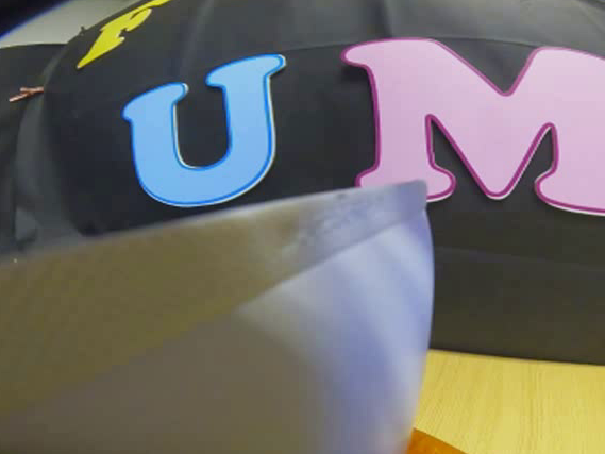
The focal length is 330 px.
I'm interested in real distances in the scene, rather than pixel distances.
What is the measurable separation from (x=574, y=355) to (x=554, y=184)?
0.305m

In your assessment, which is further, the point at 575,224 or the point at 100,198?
the point at 100,198

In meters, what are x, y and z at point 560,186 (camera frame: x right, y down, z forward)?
(0.299, -0.086, 0.287)

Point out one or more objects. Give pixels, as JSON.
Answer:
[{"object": "pale grey box", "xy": [184, 384]}]

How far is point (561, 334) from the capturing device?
326 millimetres

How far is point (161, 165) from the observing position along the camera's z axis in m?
0.543

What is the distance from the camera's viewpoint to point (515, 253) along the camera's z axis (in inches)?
13.41

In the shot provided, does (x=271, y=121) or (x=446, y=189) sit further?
(x=271, y=121)

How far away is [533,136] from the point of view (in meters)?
0.289

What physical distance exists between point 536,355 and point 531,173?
31.4 cm

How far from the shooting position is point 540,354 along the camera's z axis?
0.352 metres

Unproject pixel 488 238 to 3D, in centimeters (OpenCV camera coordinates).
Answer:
(22.9, 0.3, 35.4)

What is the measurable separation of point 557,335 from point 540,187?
9.81 inches

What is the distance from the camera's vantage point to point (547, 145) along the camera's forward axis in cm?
28.2

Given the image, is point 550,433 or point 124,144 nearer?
point 550,433

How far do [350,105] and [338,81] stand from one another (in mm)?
49

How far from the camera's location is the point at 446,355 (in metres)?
0.439

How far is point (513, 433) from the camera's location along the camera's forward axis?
24.0 centimetres
